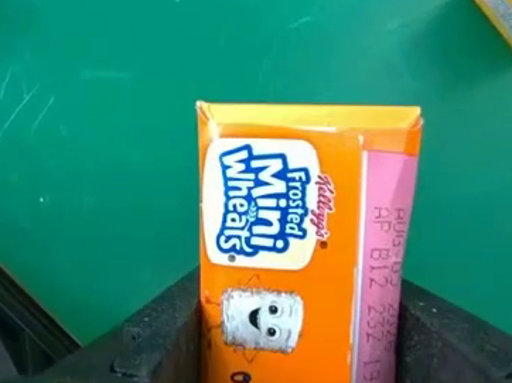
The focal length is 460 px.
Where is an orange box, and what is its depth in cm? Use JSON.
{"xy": [304, 293], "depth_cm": 8.1}
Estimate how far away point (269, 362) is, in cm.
8.3
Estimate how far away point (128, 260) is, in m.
0.220
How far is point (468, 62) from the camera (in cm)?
19.9
